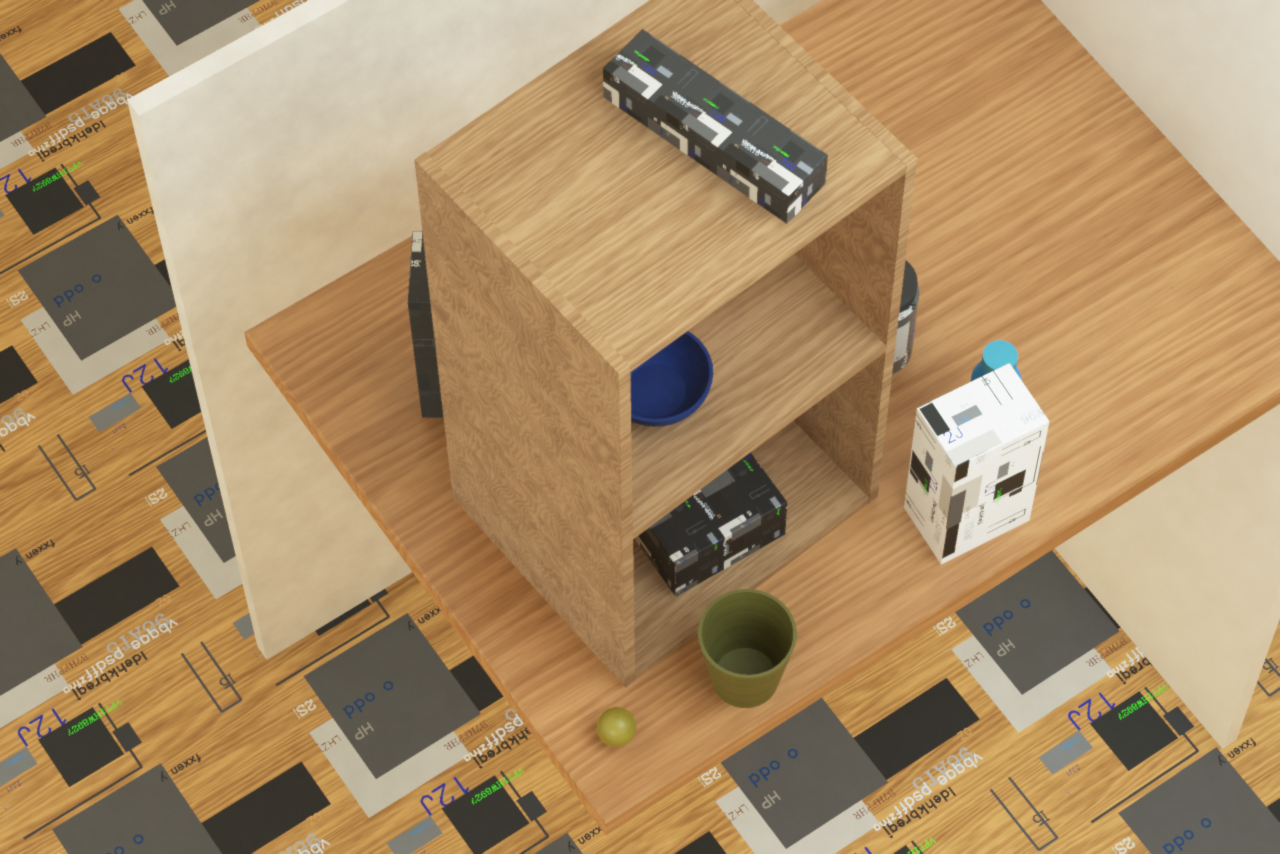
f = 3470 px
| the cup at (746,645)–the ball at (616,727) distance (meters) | 0.14 |
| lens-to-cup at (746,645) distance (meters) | 2.98 |
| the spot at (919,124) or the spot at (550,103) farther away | spot at (919,124) |
